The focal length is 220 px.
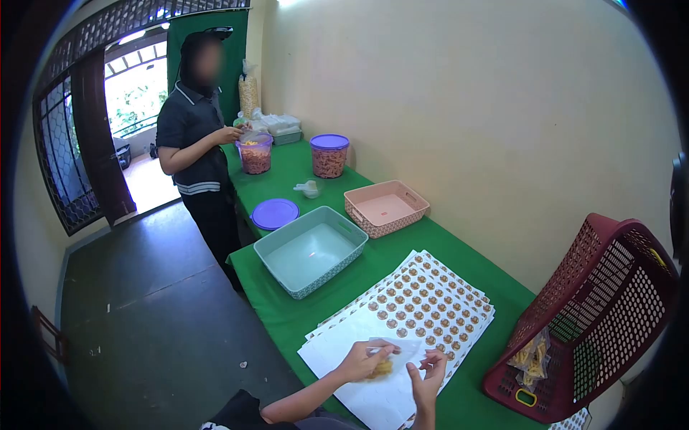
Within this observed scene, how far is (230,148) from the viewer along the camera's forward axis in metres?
1.30

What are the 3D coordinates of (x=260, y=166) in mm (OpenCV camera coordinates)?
(-492, -229, 1122)

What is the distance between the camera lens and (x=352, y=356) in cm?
31.3

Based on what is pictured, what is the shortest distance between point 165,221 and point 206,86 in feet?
5.40

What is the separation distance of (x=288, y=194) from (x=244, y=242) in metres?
0.51

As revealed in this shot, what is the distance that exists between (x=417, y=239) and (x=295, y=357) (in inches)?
23.81

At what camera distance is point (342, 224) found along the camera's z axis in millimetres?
775

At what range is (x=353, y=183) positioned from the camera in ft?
3.85

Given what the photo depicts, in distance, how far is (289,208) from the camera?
0.91 meters

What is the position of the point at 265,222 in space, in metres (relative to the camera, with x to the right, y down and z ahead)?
(-0.331, 0.057, 0.823)

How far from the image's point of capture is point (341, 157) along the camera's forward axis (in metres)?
1.11

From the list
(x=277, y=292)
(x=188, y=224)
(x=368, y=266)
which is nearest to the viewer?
(x=277, y=292)

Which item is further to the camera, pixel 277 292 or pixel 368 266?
pixel 368 266

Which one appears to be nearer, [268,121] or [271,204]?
[271,204]

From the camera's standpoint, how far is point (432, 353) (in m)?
0.32

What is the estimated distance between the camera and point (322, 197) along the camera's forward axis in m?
1.00

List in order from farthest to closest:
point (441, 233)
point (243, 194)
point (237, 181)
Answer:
point (237, 181) > point (243, 194) > point (441, 233)

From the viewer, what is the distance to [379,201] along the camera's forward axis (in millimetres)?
1059

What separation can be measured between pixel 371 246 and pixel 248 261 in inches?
17.14

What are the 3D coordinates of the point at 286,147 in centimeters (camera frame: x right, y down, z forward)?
(-45.1, -42.6, 146.7)

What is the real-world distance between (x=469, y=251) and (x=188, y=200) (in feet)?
4.18

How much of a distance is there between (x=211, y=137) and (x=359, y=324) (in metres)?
0.87

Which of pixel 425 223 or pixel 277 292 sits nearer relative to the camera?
pixel 277 292
